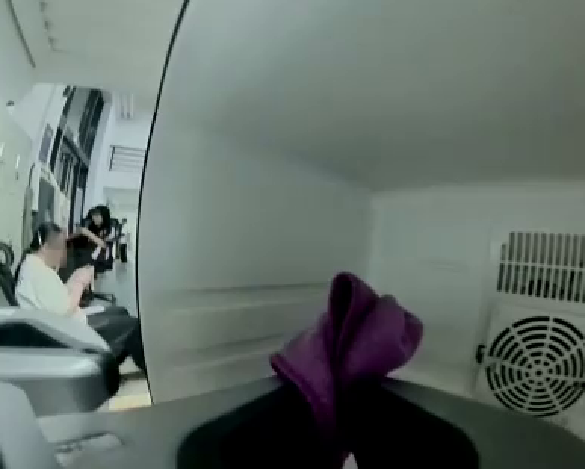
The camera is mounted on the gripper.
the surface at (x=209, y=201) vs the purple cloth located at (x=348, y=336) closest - The purple cloth located at (x=348, y=336)
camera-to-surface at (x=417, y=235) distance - 19.3cm
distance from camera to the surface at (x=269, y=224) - 16.9cm
